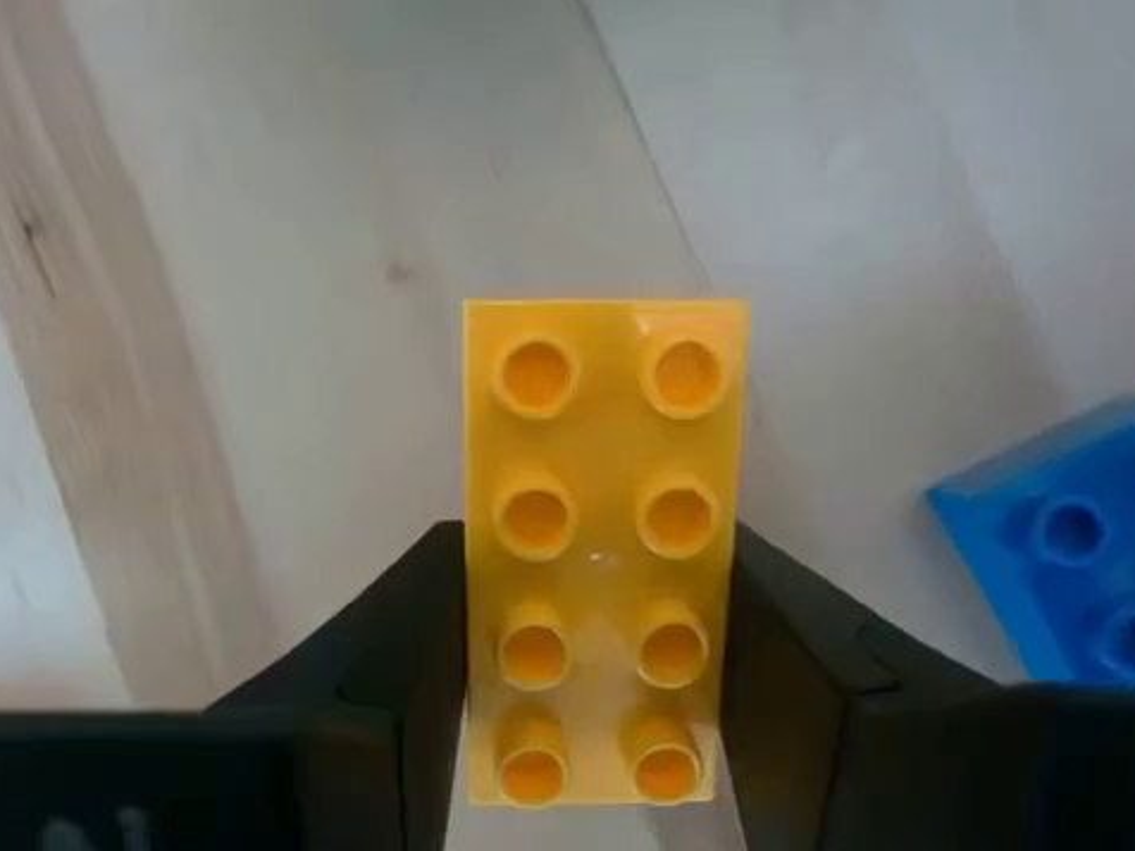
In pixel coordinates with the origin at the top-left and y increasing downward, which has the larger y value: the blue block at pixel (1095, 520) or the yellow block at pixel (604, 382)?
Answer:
The blue block.
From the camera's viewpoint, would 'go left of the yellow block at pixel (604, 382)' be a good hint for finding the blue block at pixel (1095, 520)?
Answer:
No.
